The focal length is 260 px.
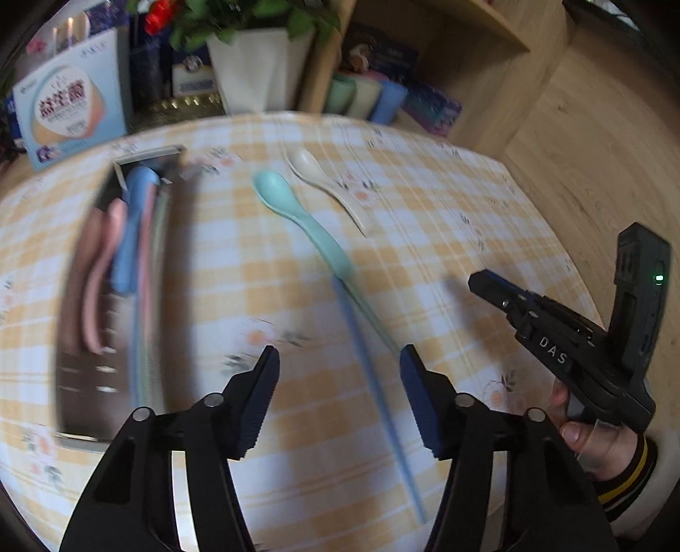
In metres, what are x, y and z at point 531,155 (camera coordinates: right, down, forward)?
(0.508, -0.334, 0.489)

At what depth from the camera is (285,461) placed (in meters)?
0.14

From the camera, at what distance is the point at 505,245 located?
0.35m

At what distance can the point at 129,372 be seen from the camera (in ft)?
0.46

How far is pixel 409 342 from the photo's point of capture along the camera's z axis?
0.22 m

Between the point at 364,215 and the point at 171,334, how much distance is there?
0.696 feet

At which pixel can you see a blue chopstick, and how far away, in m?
[374,378], 0.192 m

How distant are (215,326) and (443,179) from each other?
16.08 inches

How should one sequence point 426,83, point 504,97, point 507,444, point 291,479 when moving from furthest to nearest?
point 426,83 > point 504,97 > point 291,479 > point 507,444

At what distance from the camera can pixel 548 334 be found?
0.348 feet

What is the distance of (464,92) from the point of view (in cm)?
49.6

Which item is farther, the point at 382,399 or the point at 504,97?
the point at 504,97

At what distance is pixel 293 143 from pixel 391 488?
1.367 feet

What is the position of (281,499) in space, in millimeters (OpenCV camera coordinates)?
(-38, 145, 127)

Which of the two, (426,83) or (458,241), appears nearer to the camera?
(458,241)

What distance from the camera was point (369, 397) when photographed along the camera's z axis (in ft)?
0.60

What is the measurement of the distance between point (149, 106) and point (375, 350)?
0.67 metres

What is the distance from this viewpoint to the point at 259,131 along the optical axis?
1.081 feet
